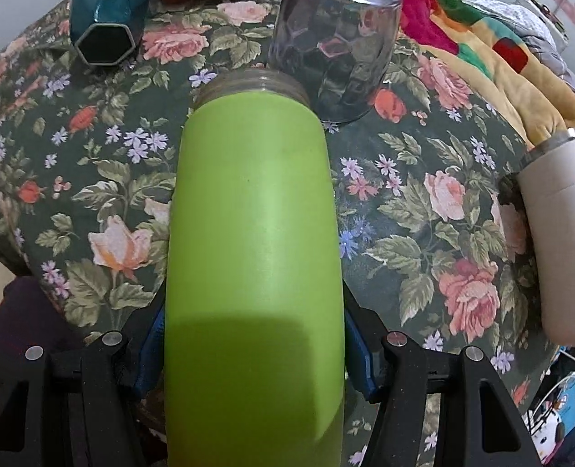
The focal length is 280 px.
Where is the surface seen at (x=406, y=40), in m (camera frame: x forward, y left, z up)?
(0.191, -0.113, 0.167)

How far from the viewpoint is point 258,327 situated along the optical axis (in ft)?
0.222

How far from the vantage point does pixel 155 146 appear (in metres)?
0.141

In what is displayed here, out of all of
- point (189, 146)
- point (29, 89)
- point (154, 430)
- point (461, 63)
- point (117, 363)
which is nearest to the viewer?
point (117, 363)

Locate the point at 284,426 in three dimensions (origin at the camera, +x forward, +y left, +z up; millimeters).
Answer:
(62, -1, -51)

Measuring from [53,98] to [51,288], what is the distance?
0.483 feet

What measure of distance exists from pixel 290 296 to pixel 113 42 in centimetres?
19.2

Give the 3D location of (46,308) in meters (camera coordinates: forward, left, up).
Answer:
(0.193, 0.232, -0.080)

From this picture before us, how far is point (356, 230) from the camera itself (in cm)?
14.4

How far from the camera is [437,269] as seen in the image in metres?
0.145

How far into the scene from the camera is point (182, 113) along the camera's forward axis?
0.148 metres

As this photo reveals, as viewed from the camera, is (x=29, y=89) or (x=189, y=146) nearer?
(x=189, y=146)

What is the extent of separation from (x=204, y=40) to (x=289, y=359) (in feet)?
0.694

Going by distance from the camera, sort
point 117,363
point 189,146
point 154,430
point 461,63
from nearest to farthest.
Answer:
1. point 117,363
2. point 189,146
3. point 154,430
4. point 461,63

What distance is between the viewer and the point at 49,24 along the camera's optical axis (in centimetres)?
20.1

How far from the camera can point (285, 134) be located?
8.6 cm

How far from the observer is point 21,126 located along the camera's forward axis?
5.20 inches

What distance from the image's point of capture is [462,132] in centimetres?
17.3

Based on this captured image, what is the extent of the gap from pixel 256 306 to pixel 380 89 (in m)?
0.172

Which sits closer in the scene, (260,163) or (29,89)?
(260,163)

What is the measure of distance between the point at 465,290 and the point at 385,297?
59 millimetres

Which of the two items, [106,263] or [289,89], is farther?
[106,263]
